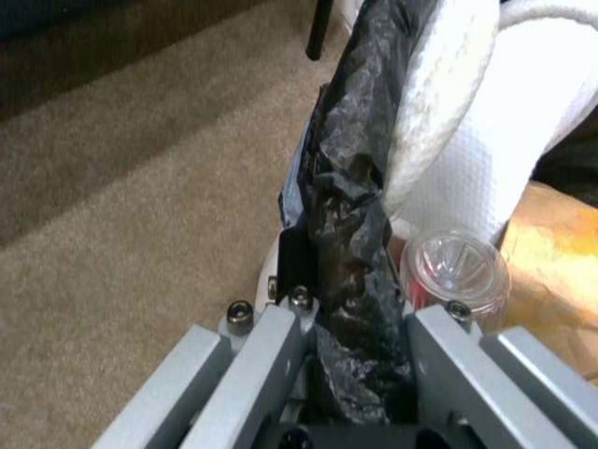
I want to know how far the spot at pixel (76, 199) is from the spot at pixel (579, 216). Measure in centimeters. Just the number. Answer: 46.4
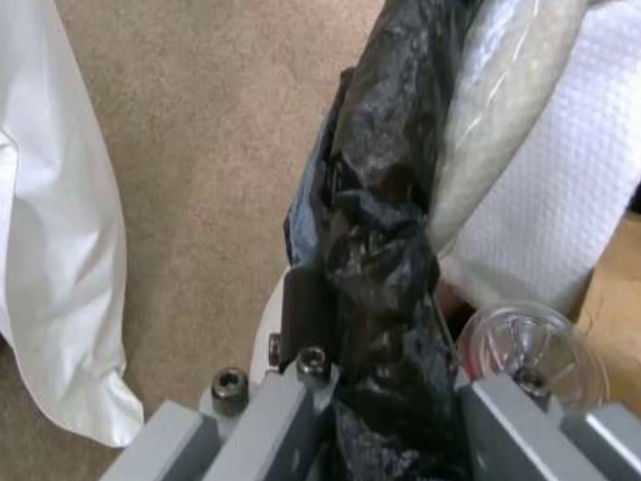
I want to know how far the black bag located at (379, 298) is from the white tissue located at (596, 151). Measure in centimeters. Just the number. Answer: 12.3
